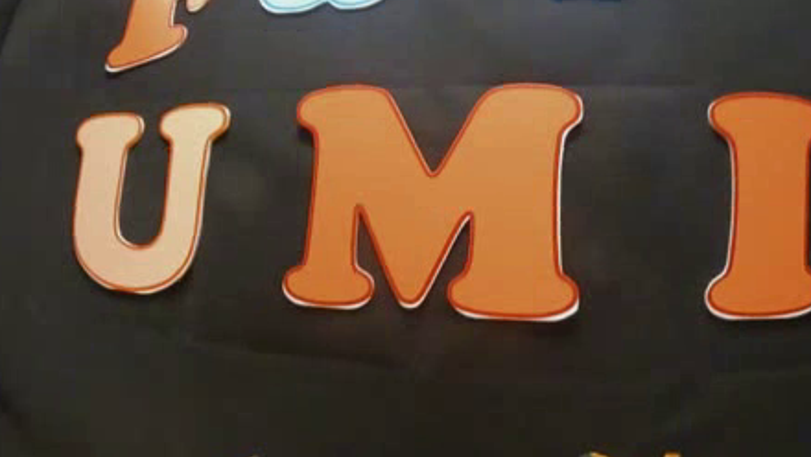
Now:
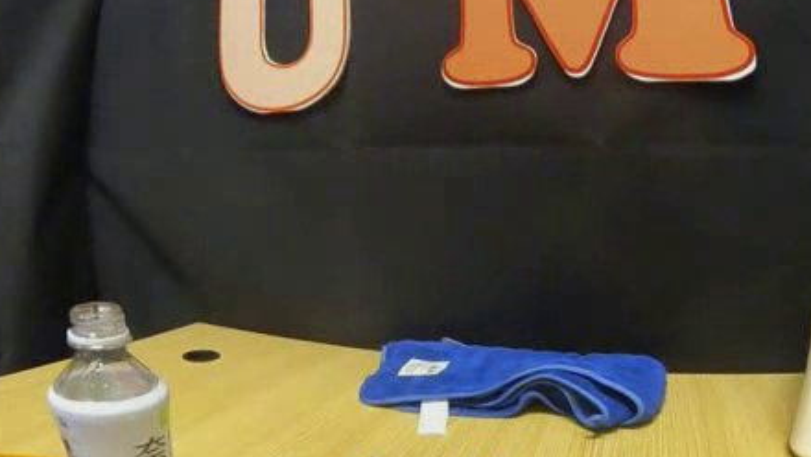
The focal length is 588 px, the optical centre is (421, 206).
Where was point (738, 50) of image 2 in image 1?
[562, 293]
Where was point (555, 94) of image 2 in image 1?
[387, 320]
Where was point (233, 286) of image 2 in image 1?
[68, 441]
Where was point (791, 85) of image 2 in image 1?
[610, 320]
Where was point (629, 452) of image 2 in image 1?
out of view
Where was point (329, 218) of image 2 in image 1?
[165, 399]
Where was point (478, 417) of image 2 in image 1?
out of view
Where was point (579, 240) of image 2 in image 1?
[399, 447]
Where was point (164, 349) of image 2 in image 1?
out of view
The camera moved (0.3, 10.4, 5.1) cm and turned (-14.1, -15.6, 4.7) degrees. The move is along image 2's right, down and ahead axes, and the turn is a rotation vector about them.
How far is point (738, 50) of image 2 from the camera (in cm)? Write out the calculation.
Same point in image 1: (562, 293)
Lens distortion: too large to triangulate
Estimated depth ≈ 49.0 cm
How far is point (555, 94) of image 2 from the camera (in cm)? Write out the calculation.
Same point in image 1: (387, 320)
Lens distortion: too large to triangulate
Estimated depth ≈ 59.2 cm
